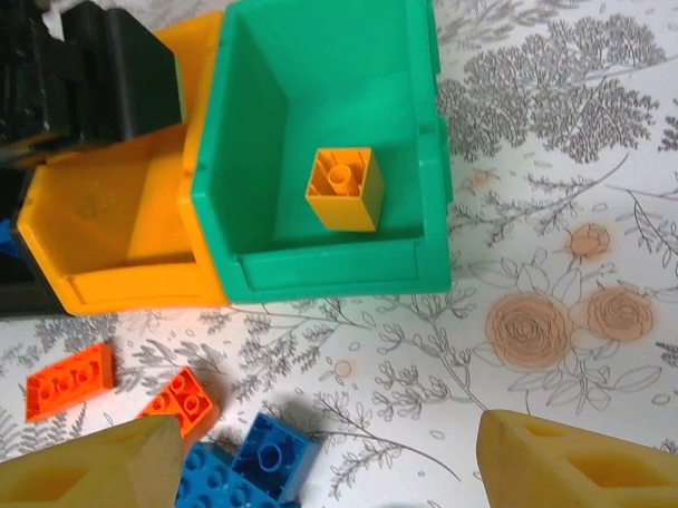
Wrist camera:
The TCP reaches the blue single-stud brick @ <274, 457> after a tool-frame translation of three centimetres to the left, eleven centimetres down and nine centimetres forward.
Laterally, the blue lego @ <0, 240> lies away from the gripper tips by twenty-five centimetres to the left.
Along the tool axis, the blue lego @ <0, 240> sits beyond the tool tip by twenty-four centimetres.
